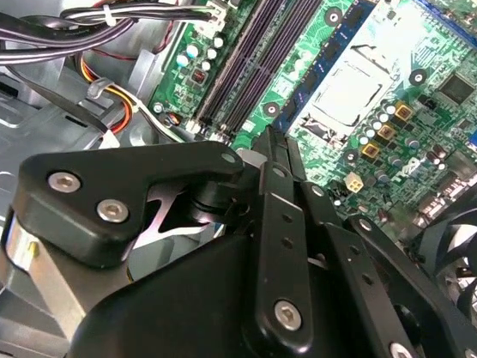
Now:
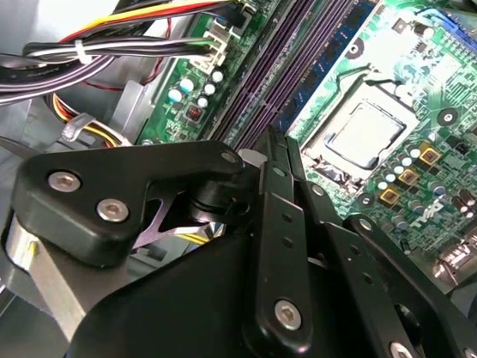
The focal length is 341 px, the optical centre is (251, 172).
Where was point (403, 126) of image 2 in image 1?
[379, 86]
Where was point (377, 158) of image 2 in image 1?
[358, 115]
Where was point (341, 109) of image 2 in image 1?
[325, 71]
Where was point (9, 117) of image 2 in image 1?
[45, 75]
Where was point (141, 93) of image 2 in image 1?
[152, 61]
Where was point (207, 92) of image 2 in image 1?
[209, 56]
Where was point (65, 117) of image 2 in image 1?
[90, 78]
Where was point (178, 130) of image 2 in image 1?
[185, 93]
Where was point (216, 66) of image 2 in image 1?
[217, 32]
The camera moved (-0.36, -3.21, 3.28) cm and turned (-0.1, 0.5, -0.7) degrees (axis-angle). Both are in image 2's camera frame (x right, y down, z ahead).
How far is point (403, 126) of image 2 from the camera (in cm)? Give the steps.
Same point in image 1: (379, 86)
Lens distortion: small
Without the rotation = (379, 86) rotated by (0.1, -0.5, 0.7) degrees = (377, 87)
Shift in y = 87 − 126 = -39 px
Pixels from centre = 87 − 172 = -85 px
Depth = (focal length × move down − pixels from centre × move ahead) / shift = (341 × (-3.21) − (-85) × 3.28) / (-39) = (-1094.61 − (-278.8)) / (-39) = -815.81 / (-39) = 20.9 cm
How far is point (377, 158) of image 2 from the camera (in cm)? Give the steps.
Same point in image 1: (358, 115)
Lens distortion: small
Without the rotation = (358, 115) rotated by (0.1, -0.5, 0.7) degrees = (355, 116)
Shift in y = 116 − 158 = -42 px
Pixels from centre = 116 − 172 = -56 px
Depth = (focal length × move down − pixels from centre × move ahead) / shift = (341 × (-3.21) − (-56) × 3.28) / (-42) = (-1094.61 − (-183.68)) / (-42) = -910.93 / (-42) = 21.7 cm
